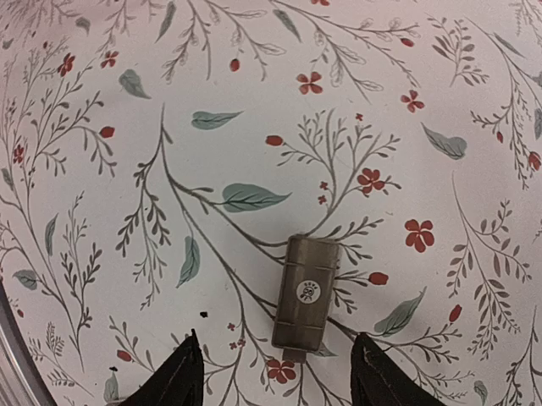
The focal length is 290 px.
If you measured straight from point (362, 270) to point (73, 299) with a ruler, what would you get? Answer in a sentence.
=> The segment joining point (362, 270) and point (73, 299) has a length of 0.17 m.
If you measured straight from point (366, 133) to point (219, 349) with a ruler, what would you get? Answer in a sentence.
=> The segment joining point (366, 133) and point (219, 349) has a length of 0.13 m.
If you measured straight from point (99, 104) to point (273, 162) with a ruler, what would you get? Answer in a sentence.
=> The segment joining point (99, 104) and point (273, 162) has a length of 0.12 m.
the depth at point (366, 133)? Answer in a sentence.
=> Point (366, 133) appears at a camera distance of 0.13 m.
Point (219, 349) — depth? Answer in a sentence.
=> Point (219, 349) sits 0.13 m from the camera.
